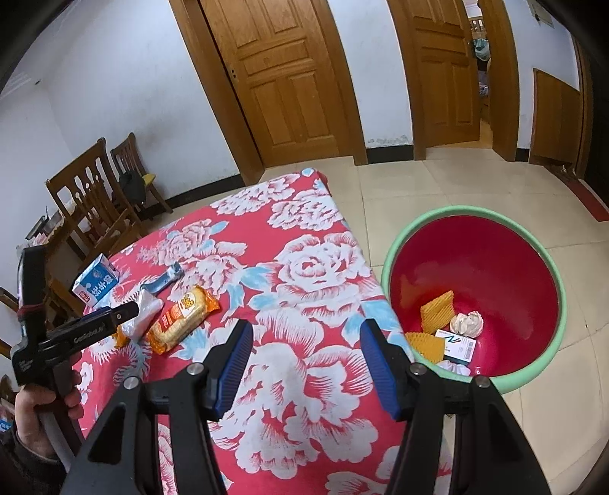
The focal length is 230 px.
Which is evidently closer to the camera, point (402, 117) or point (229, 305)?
point (229, 305)

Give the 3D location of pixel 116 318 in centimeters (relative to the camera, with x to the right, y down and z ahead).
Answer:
(-19.3, 5.5, 17.7)

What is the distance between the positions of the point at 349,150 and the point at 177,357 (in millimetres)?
1853

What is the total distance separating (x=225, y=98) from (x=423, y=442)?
195.5 cm

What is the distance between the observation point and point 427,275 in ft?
1.134

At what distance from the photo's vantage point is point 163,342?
0.215 meters

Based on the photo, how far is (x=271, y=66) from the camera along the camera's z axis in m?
1.252

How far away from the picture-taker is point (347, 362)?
0.554 feet

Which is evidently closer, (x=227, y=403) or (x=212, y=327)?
(x=227, y=403)

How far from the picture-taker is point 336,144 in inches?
65.90

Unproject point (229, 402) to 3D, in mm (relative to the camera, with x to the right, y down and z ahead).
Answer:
(-29, 52, 74)

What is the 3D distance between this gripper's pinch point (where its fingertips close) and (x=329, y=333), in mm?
68

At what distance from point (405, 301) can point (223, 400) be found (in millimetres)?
344

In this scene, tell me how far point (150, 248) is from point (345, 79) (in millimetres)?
1447

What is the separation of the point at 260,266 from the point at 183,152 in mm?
1893

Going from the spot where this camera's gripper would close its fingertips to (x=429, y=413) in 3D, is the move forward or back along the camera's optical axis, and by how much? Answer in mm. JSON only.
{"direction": "back", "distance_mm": 76}

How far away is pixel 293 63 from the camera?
1.216 m

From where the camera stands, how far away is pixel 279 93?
1.426 metres

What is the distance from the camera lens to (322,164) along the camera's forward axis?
1720 millimetres

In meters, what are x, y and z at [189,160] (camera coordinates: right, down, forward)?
(-0.976, -0.877, 1.661)

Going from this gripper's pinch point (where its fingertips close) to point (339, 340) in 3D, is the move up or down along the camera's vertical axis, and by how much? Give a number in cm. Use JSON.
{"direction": "down", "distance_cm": 2.6}

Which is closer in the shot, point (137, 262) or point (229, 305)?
point (229, 305)

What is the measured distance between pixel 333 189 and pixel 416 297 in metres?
1.179

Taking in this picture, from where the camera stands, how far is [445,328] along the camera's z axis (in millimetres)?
397

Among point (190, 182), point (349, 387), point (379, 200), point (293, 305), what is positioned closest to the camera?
point (349, 387)

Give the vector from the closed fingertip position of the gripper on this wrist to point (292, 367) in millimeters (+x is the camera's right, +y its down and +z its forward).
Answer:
(-12, 47, 49)

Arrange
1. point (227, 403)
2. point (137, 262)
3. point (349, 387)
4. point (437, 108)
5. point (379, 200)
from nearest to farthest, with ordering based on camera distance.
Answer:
point (227, 403) < point (349, 387) < point (137, 262) < point (379, 200) < point (437, 108)
